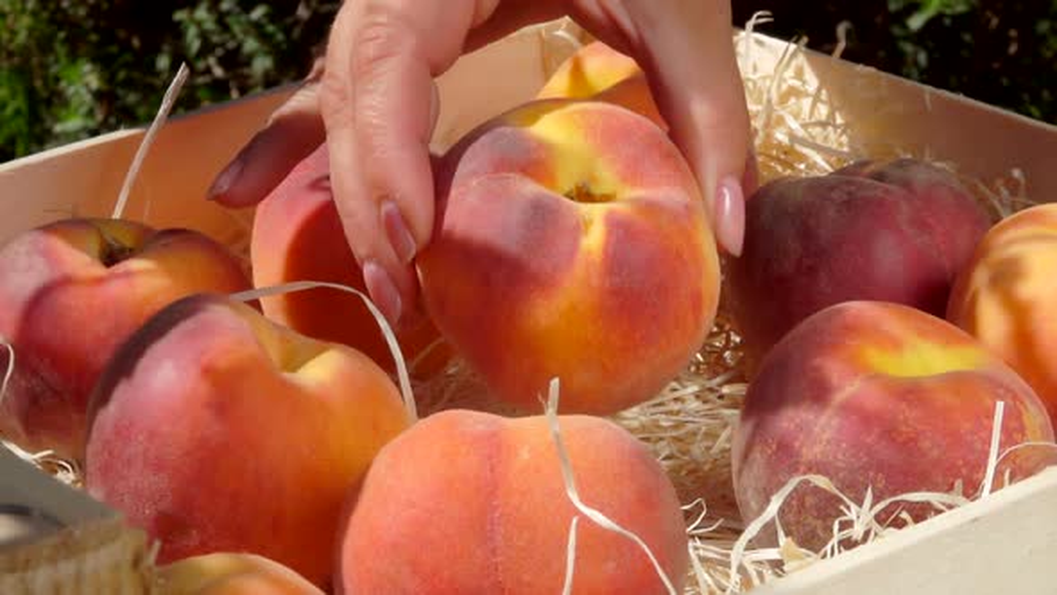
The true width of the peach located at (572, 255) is 3 inches.
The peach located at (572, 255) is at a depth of 23 inches.
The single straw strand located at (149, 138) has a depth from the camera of 28 inches.
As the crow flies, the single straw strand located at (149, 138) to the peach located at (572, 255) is 7 inches.
